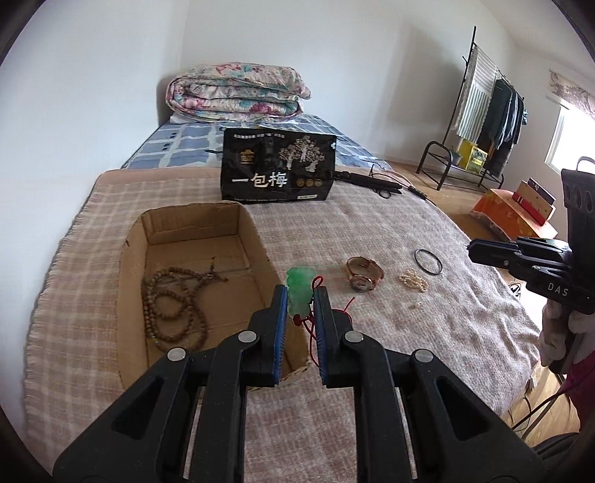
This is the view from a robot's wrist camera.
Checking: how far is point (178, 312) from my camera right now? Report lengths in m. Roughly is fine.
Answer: 0.24 meters.
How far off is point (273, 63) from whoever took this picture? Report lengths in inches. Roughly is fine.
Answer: 48 inches.
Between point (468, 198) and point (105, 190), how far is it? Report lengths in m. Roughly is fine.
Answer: 2.64 meters.
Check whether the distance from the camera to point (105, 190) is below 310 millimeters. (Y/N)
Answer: N.
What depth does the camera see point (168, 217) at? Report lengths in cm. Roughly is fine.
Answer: 30 centimeters.
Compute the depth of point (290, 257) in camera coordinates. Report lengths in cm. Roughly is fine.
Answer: 36 centimeters.
